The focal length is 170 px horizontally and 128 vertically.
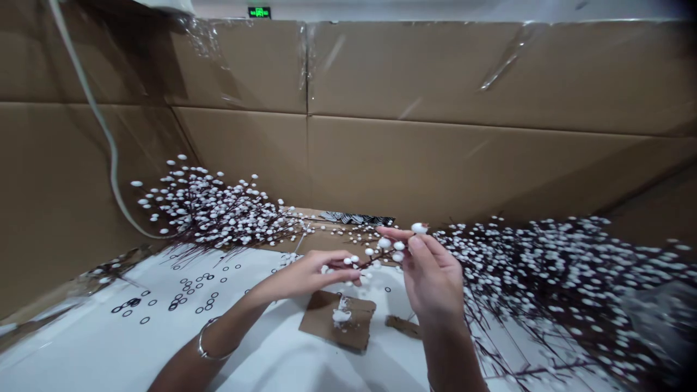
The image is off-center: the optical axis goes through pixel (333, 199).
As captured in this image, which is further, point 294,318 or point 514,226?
point 514,226

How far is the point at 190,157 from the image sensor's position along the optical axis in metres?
0.500

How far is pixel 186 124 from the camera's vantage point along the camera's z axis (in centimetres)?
44.5

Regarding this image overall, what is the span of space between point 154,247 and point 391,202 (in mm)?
694

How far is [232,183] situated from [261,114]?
1.003ft

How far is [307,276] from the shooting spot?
21.4cm

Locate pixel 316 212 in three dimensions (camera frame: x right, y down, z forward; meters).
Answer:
(-0.069, 0.073, 0.712)

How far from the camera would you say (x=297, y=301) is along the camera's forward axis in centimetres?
37.6

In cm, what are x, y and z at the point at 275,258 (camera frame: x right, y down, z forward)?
(-16.3, 22.0, 48.4)

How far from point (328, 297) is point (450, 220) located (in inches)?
17.50

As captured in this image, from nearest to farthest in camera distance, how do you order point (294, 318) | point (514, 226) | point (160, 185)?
point (294, 318) → point (160, 185) → point (514, 226)

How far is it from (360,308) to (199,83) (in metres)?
0.722

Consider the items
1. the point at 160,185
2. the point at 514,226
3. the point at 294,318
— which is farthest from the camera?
the point at 514,226

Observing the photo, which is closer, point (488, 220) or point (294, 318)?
point (294, 318)

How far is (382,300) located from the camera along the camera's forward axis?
1.301 ft

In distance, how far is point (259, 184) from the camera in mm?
540

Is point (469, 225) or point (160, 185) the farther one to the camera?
point (469, 225)

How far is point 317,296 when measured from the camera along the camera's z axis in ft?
1.273

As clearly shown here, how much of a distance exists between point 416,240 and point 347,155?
33.8 centimetres

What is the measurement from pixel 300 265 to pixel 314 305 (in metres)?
0.243

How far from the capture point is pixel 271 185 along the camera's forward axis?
1.767 feet

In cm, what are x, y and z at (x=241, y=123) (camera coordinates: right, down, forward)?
(-22.7, -25.1, 42.4)

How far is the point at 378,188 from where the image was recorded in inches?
19.51
